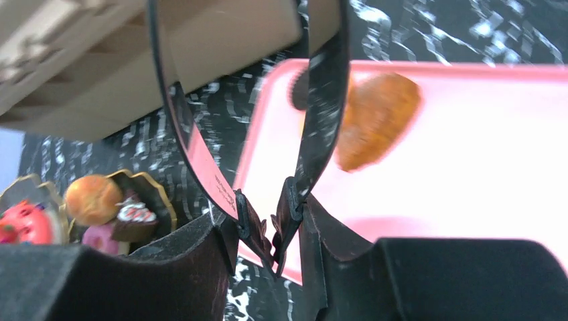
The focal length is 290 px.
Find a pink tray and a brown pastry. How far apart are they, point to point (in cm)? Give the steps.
Pink tray: pixel (468, 180), depth ≈ 22.9 cm
Brown pastry: pixel (383, 100), depth ≈ 24.8 cm
Difference across the image ≈ 9.1 cm
Depth difference = 24.8 − 22.9 = 1.9 cm
Distance = √(difference across the image² + depth difference²) = √(9.1² + 1.9²) = 9.3 cm
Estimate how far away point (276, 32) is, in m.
0.302
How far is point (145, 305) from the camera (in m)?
0.047
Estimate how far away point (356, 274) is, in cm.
4.7
